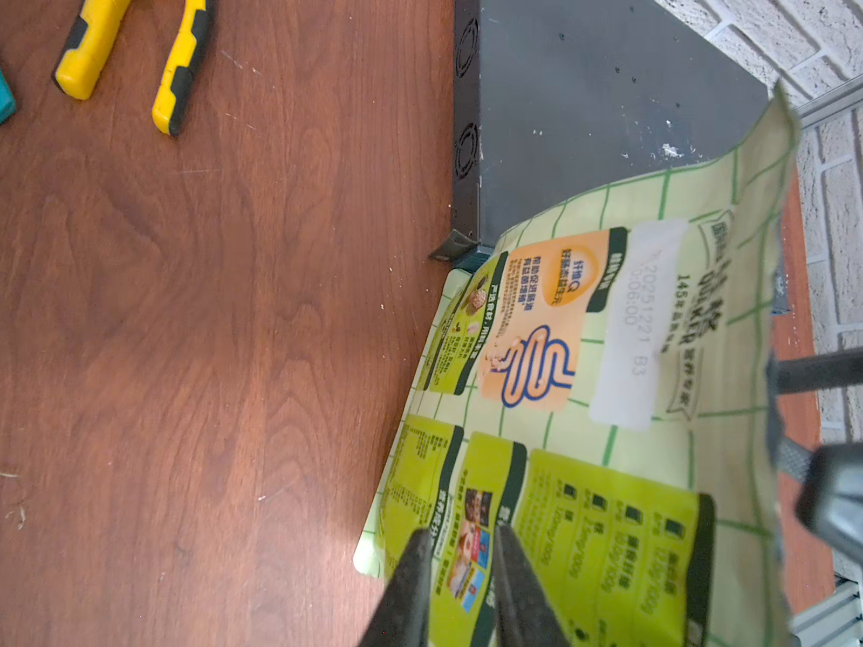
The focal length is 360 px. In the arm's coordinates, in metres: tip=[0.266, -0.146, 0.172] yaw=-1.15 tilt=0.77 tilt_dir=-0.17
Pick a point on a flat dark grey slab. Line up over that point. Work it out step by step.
Flat dark grey slab: at (599, 111)
Spot straight below the gripper: (348, 451)
Gap right in the image ≈ 0.187 m
Gap up in the image ≈ 0.259 m
Image right, in the arm's axes = (cos(yaw), sin(yaw)) = (cos(-1.15), sin(-1.15)) = (0.408, -0.913)
Image up, in the arm's axes = (-sin(yaw), cos(yaw)) = (0.913, 0.408)
Move = gap right × image right + gap up × image up = 0.187 × (0.408, -0.913) + 0.259 × (0.913, 0.408) = (0.313, -0.065) m
New position = tip + move = (0.266, -0.146) + (0.313, -0.065) = (0.579, -0.211) m
Distance to move = √(0.313² + (-0.065)²) = 0.320 m
Lined up before the move (within 0.02 m)? 0.320 ≥ 0.02, so no
